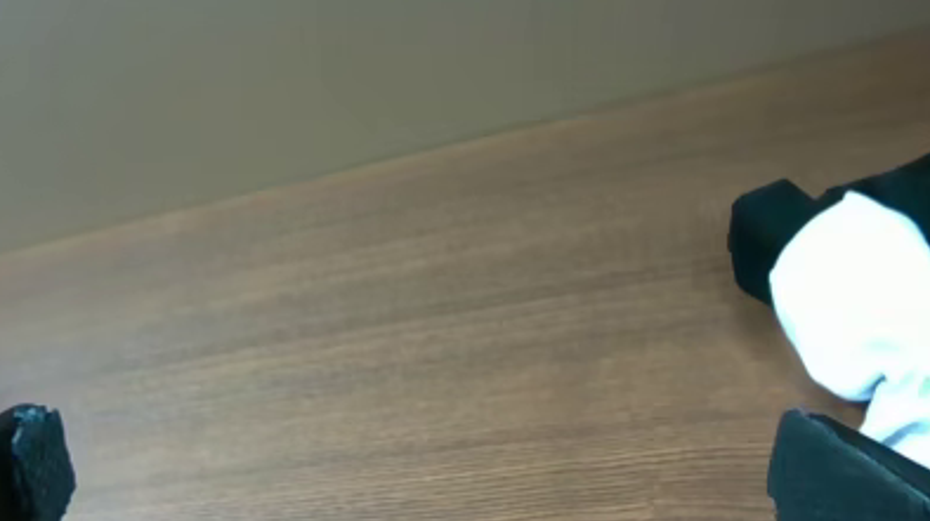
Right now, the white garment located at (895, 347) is 26 centimeters from the gripper tips.
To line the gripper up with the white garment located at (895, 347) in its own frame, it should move 18 centimeters to the right and 11 centimeters down.
